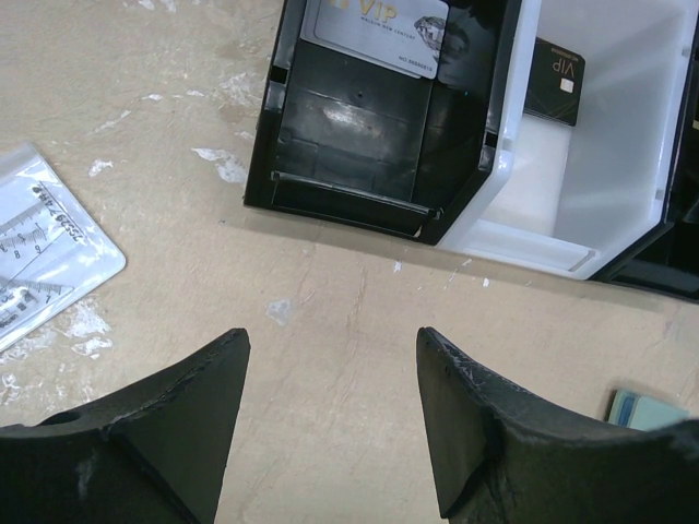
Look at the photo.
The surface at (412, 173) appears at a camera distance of 293 mm.
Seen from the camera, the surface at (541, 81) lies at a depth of 312 mm.
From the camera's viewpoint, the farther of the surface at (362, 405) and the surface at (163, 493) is the surface at (362, 405).
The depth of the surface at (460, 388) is 91 mm.
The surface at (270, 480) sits 277 mm from the camera.
